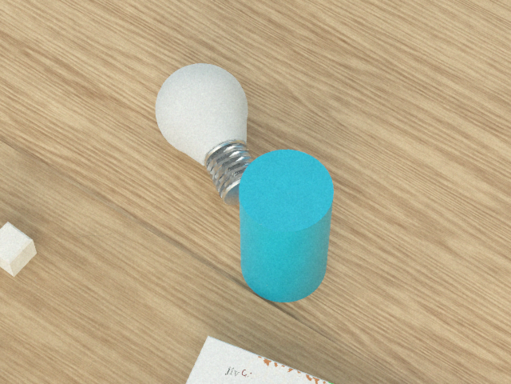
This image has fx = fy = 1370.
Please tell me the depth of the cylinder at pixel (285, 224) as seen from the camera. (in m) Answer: It's roughly 0.655 meters from the lens.
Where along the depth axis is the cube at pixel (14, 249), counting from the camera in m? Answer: Roughly 0.715 meters from the viewpoint.
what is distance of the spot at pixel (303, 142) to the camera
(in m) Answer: 0.771 meters or so.
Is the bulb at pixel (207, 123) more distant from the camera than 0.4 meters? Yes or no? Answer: yes
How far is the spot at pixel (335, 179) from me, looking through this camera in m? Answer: About 0.759 meters.
